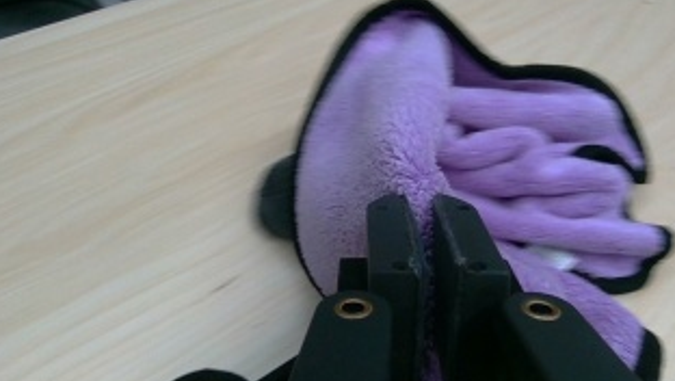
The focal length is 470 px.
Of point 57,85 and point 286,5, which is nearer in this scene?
point 57,85

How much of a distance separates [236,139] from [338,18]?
14.3 cm

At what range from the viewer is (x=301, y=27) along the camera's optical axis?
352mm

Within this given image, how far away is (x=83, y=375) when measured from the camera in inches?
7.64

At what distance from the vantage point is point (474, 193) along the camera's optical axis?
218mm

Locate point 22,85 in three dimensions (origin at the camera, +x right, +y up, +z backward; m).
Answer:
(-0.197, 0.066, -0.310)

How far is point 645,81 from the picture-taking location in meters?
0.311

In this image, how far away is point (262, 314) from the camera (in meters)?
0.209

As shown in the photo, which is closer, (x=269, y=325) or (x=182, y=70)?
(x=269, y=325)

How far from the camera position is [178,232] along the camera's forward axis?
0.237 m

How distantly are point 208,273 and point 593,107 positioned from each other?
0.198 meters

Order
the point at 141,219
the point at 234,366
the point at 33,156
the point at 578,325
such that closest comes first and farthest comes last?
the point at 578,325 < the point at 234,366 < the point at 141,219 < the point at 33,156

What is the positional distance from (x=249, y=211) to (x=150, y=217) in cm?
4.9

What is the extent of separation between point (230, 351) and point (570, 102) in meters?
0.190

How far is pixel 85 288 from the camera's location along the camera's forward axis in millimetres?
218

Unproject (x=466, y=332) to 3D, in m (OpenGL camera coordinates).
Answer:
(0.021, -0.023, -0.075)

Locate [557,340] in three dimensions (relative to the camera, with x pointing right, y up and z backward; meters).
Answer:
(0.030, -0.021, -0.061)

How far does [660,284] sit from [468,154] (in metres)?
0.115

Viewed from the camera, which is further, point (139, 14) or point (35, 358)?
point (139, 14)

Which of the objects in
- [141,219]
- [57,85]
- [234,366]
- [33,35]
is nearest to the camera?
[234,366]

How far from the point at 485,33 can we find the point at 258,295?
25.8 cm

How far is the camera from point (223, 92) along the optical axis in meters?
0.304

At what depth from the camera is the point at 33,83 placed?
0.311m
